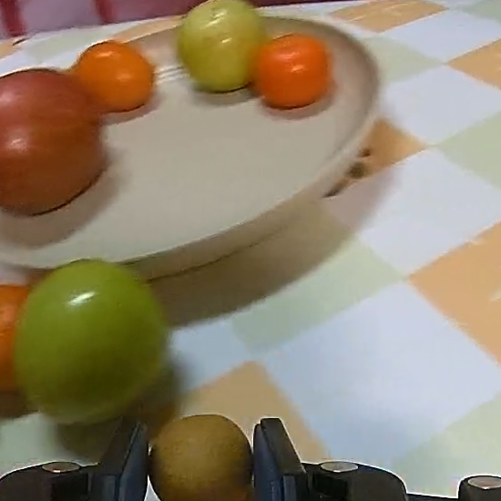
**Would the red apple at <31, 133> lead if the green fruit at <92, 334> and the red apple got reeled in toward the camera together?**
No.

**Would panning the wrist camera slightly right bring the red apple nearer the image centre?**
No.

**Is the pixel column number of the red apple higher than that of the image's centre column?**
No.

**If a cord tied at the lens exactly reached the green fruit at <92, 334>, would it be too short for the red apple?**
Yes.

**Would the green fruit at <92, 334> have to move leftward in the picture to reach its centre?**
No.

